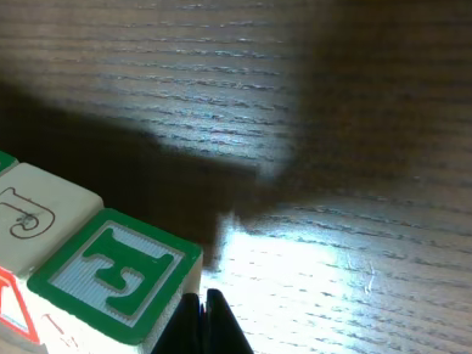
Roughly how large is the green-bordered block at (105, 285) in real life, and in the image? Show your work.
Physical size ≈ 2.8 cm
Opposite edges: (83, 321), (144, 224)
Apparent size = sqrt((144 - 83)^2 + (321 - 224)^2) = 115 px
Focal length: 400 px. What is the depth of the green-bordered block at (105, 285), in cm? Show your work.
Depth = focal length * physical size / apparent size = 400 * 2.8 / 115 = 9.7 cm
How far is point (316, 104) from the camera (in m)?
0.094
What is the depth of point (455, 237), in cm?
9.4
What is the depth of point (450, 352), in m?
0.104
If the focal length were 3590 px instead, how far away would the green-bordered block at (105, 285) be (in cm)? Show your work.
Depth = focal length * physical size / apparent size = 3590 * 2.8 / 115 = 87.4 cm
